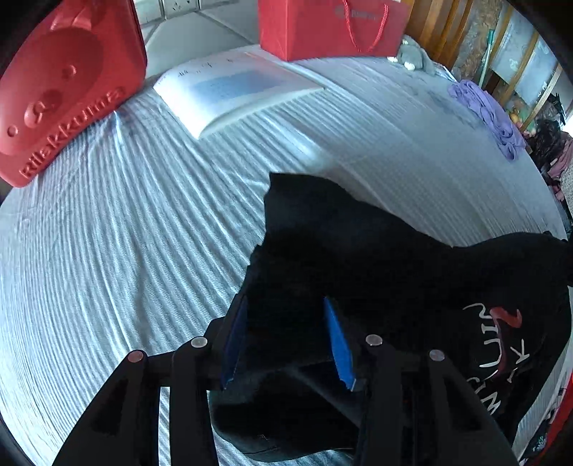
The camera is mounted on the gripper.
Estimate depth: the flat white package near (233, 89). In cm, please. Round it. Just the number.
19
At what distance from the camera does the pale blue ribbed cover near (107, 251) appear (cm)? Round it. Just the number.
13
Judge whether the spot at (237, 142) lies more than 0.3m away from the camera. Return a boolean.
False
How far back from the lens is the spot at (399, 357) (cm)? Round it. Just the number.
6
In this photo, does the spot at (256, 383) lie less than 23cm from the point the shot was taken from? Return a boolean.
True
